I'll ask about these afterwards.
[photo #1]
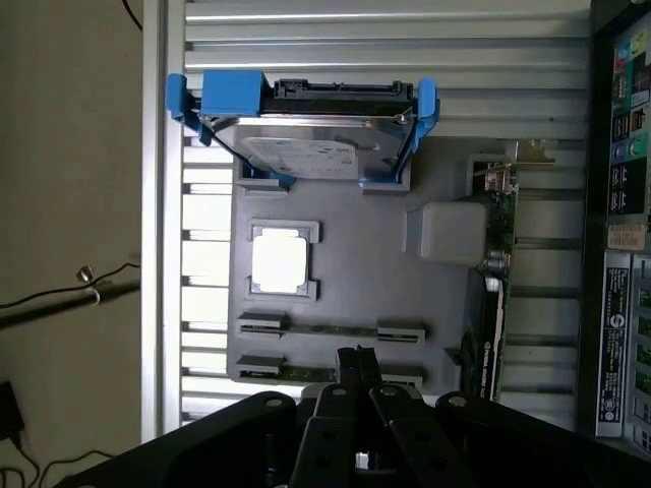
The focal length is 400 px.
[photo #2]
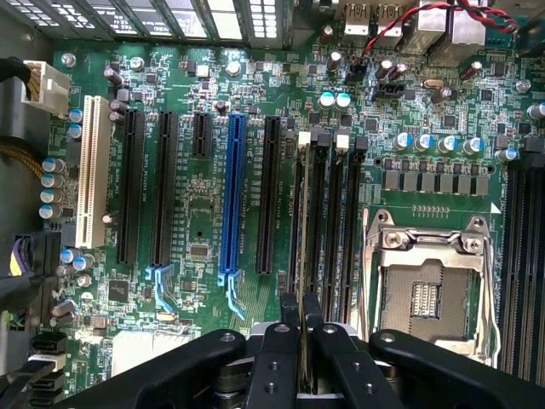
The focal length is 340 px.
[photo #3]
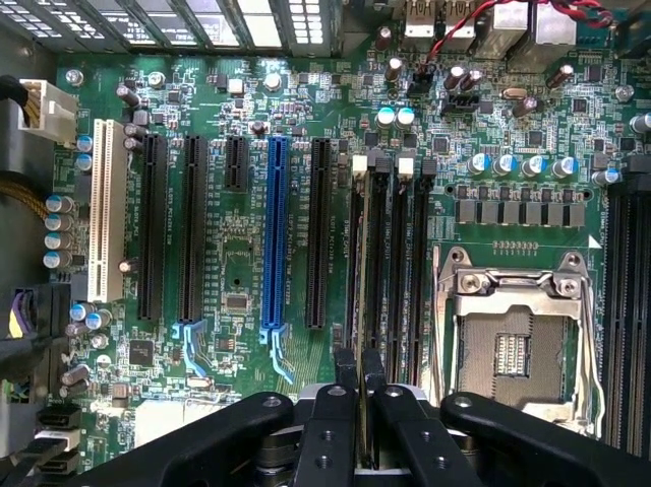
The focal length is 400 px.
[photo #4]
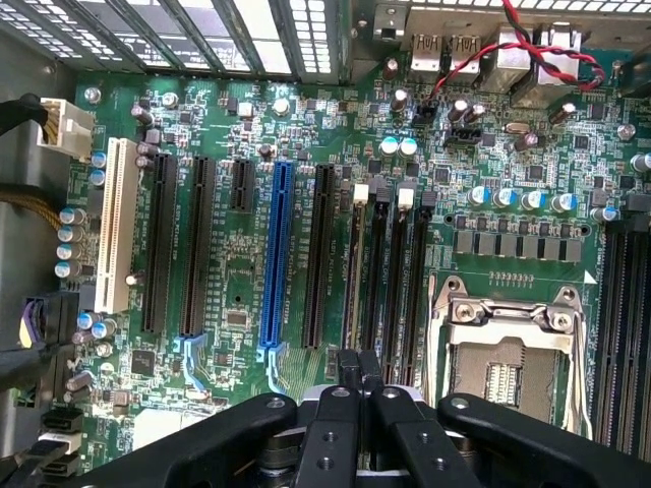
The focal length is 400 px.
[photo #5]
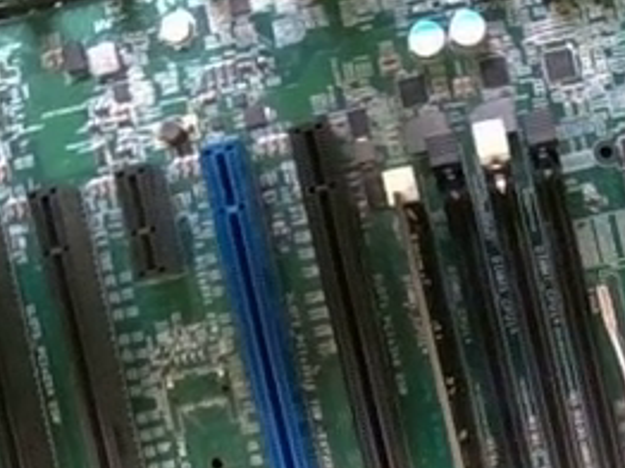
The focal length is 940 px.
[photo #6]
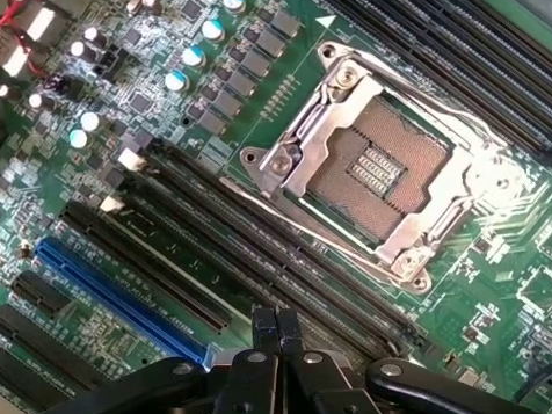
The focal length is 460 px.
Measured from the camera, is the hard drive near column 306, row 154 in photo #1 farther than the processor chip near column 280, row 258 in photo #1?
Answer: No
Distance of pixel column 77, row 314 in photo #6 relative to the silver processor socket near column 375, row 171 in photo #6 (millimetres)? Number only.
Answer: 152
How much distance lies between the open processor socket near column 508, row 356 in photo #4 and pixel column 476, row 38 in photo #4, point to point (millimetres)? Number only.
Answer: 150
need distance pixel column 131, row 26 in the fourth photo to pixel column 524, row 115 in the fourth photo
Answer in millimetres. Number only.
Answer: 183
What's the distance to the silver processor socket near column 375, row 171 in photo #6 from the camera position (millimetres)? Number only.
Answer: 201
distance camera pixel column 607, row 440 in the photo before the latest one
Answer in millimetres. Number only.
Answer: 196
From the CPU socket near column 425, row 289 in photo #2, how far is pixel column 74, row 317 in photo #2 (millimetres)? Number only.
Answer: 209
